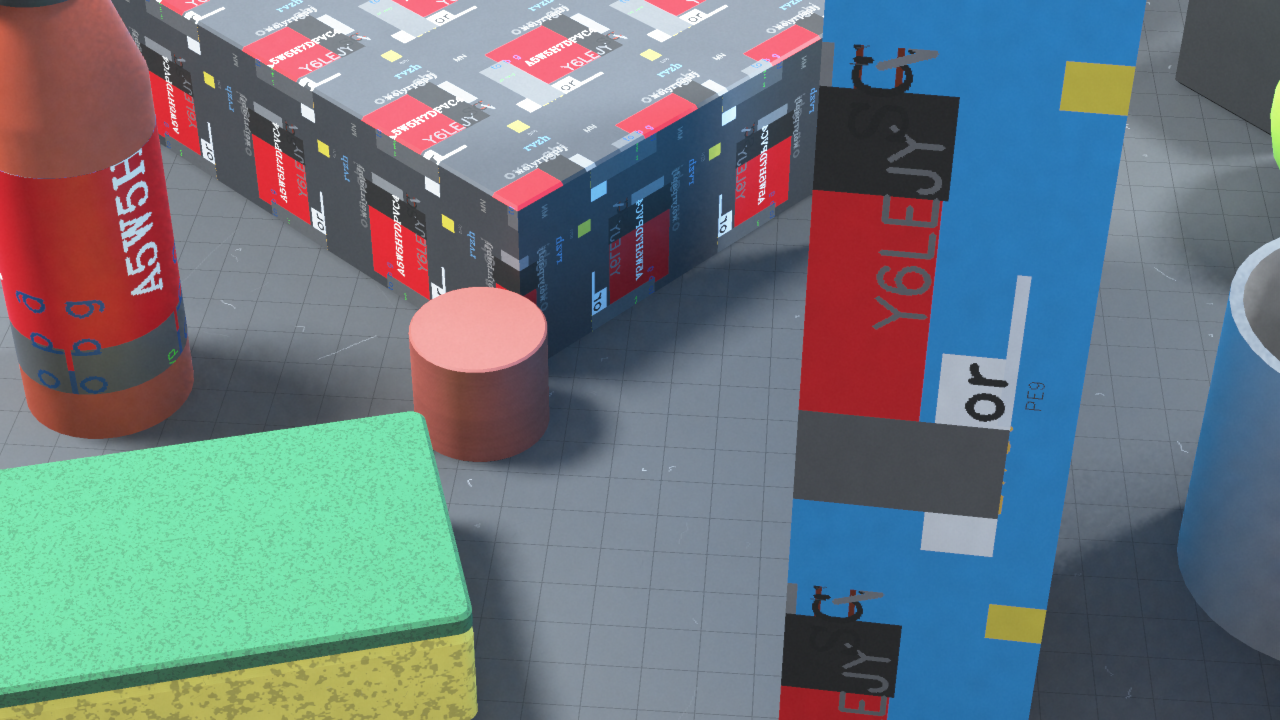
1. Does the cylinder fit in 5 cm of space side to side? Reply YES or NO.
YES.
2. How far from the camera would you say the cylinder is? Tell me briefly.
The cylinder sits about 57 cm away.
